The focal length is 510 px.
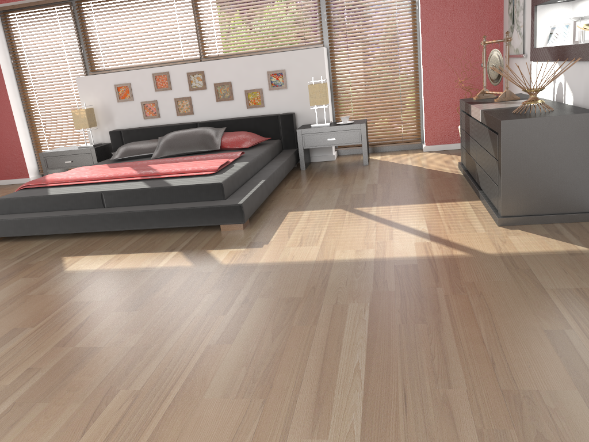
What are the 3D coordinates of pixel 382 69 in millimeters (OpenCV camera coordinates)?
(957, -1653, 5564)

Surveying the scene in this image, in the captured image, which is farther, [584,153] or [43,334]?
[584,153]

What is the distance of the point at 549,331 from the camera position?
71.9 inches

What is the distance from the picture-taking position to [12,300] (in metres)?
2.69

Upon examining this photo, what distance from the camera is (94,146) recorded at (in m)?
5.80

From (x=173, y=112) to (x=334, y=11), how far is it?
2102mm

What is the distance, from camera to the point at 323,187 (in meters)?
4.44

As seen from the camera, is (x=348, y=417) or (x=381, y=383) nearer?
(x=348, y=417)

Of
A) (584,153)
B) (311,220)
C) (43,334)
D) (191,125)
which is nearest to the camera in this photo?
(43,334)

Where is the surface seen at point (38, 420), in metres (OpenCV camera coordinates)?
(-0.83, 0.65, 1.65)

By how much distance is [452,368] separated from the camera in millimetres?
1679

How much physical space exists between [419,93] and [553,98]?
2.05 m

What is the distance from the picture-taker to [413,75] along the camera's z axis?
5536 millimetres

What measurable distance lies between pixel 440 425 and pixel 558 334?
0.67 meters

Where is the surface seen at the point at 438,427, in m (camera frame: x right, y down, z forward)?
(0.40, 0.57, 1.42)

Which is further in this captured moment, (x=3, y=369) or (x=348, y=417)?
(x=3, y=369)

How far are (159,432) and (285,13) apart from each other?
4.97m

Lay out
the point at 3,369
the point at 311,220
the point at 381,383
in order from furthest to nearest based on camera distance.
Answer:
the point at 311,220 → the point at 3,369 → the point at 381,383

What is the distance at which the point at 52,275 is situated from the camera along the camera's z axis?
9.80 feet

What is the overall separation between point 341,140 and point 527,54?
5.96 feet

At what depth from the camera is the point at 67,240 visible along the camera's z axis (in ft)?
12.1

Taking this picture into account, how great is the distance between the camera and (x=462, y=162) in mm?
4490

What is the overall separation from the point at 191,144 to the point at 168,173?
1.15 meters
